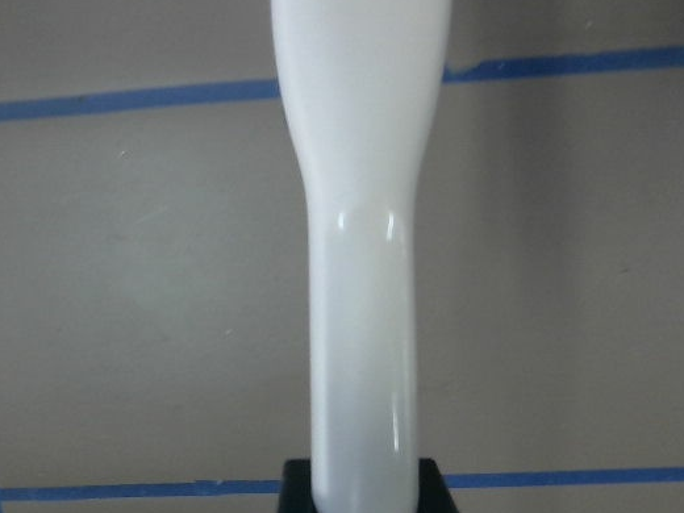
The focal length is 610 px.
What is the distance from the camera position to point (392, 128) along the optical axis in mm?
128

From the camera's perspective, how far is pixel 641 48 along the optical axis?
1.031 ft

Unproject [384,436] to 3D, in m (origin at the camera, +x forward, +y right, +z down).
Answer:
(0.126, 0.009, 0.037)

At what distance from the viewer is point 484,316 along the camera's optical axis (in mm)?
351

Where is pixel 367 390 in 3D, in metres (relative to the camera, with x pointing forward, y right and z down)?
(0.126, 0.005, 0.028)

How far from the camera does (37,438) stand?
1.236 feet

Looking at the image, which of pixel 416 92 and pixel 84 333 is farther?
pixel 84 333

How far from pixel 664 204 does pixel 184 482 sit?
327 mm

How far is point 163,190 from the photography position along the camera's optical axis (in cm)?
33.5

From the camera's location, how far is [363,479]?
126mm

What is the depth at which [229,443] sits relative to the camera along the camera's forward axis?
1.230 ft

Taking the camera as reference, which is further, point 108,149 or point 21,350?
point 21,350

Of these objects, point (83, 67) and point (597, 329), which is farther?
point (597, 329)

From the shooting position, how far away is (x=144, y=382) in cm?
36.5

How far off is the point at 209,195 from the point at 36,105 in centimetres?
10.4

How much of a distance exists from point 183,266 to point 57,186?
0.082m

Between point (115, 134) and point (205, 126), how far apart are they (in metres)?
0.050

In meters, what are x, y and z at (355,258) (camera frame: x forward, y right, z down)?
(0.128, 0.003, 0.000)

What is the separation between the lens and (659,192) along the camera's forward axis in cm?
33.2

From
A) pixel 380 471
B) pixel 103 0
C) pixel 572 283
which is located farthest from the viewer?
pixel 572 283

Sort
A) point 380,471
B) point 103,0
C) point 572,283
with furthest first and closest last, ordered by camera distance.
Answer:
point 572,283 > point 103,0 > point 380,471

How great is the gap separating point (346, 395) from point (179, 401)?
269 mm

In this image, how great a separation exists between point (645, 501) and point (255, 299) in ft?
0.893
